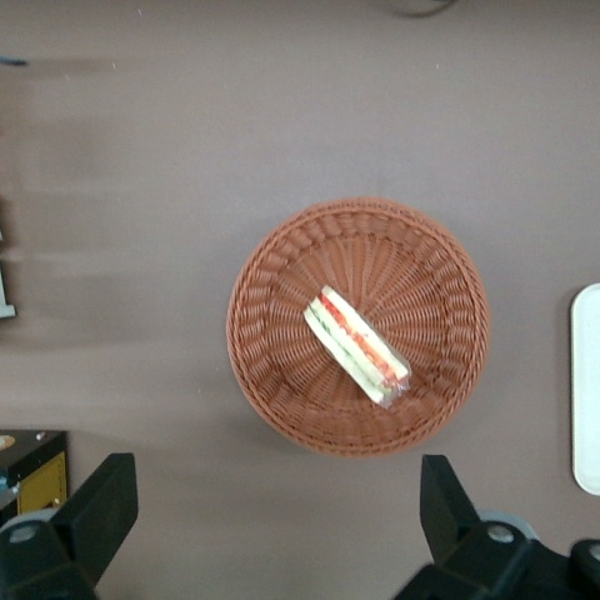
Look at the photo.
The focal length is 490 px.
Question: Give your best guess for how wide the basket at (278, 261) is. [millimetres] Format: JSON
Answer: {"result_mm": 293}

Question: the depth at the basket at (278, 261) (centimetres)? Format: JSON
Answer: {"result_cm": 56.4}

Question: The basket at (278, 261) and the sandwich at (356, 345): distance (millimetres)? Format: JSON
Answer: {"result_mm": 139}

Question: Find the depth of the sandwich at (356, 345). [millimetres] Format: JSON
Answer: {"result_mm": 508}

